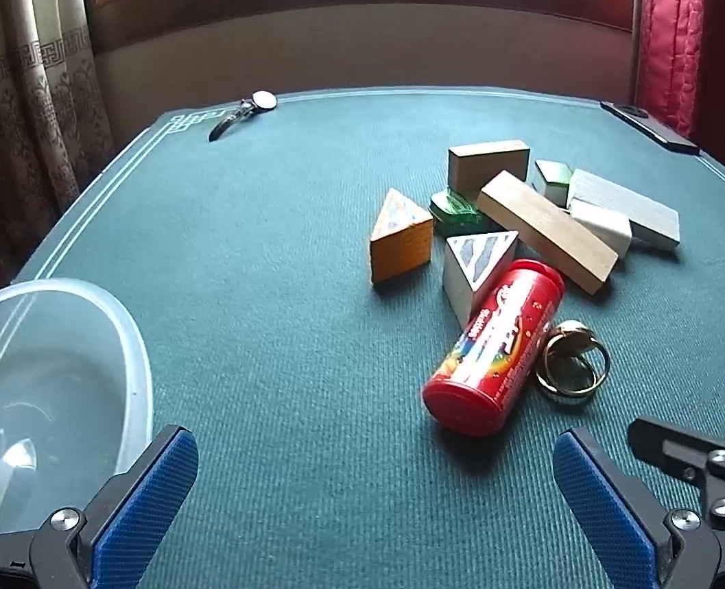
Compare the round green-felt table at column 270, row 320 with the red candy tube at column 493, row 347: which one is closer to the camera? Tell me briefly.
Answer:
The closer one is the red candy tube.
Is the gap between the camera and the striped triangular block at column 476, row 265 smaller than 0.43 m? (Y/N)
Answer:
Y
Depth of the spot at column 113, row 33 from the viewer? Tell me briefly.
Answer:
I'd estimate 0.595 m.
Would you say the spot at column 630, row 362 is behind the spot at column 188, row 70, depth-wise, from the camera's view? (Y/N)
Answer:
N
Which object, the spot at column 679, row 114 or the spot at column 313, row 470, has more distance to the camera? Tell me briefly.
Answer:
My answer is the spot at column 679, row 114.
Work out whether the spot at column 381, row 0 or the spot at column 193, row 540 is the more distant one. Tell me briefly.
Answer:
Farther: the spot at column 381, row 0
